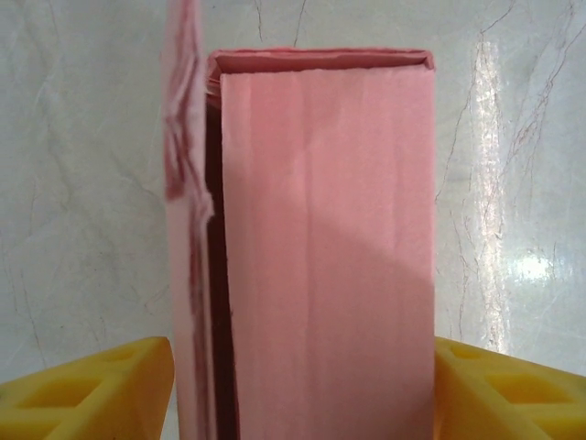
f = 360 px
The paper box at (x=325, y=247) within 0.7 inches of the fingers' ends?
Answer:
no
